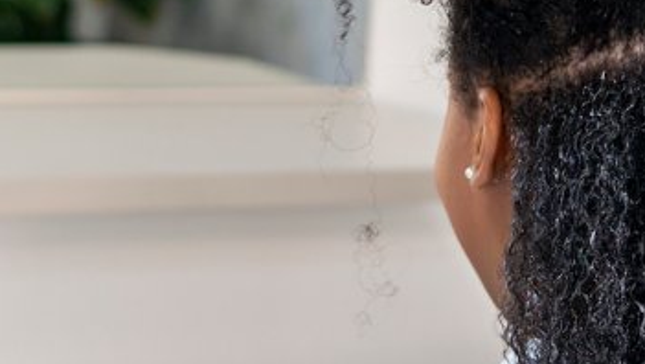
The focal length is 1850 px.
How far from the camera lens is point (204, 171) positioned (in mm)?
1556

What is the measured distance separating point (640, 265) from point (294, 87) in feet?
3.66

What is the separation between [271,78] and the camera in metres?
2.08

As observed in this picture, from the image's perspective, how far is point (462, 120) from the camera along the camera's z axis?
99 cm

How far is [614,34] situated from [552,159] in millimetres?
70

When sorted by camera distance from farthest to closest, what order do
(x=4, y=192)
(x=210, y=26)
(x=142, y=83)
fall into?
(x=210, y=26) > (x=142, y=83) > (x=4, y=192)

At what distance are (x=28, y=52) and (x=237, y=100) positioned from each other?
399mm

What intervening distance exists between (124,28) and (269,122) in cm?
122

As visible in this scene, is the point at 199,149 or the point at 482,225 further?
the point at 199,149

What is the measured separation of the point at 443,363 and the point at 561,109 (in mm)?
836

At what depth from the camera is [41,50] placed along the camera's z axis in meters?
2.27

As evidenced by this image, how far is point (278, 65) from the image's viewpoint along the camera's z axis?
8.72ft

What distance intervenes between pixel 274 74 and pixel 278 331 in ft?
1.77

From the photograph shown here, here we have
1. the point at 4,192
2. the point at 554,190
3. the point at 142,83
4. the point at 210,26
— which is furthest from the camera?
the point at 210,26

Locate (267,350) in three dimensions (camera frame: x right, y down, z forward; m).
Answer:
(-0.05, 0.15, 1.64)

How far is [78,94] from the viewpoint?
1.86 meters

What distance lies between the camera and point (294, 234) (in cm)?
164

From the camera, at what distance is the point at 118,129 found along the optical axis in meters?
1.72

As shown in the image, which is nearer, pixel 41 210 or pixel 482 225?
pixel 482 225

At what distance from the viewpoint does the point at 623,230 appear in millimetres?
887

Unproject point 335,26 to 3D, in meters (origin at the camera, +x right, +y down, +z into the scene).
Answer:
(0.02, -0.20, 2.39)

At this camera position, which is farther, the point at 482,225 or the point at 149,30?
the point at 149,30

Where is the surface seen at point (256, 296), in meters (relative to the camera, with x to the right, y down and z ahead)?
(-0.06, 0.10, 1.63)
